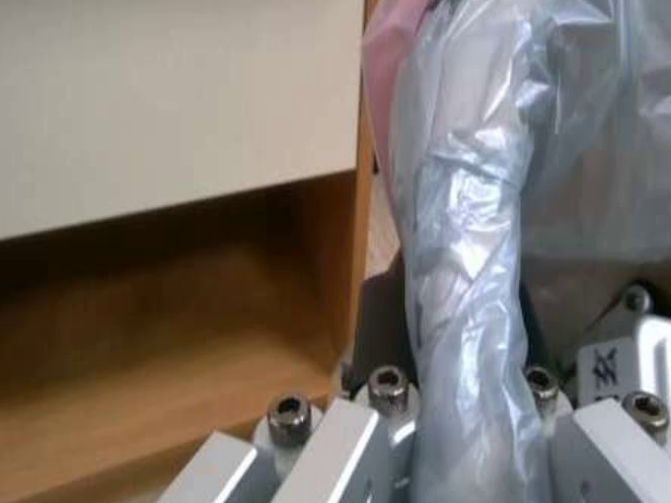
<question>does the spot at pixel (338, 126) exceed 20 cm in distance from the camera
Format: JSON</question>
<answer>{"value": true}</answer>
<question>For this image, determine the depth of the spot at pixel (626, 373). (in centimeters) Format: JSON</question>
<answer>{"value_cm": 12.6}</answer>
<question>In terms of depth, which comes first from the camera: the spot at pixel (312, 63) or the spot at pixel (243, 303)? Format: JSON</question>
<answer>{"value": "spot at pixel (312, 63)"}</answer>
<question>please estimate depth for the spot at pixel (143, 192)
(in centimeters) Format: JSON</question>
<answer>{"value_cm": 32.1}</answer>
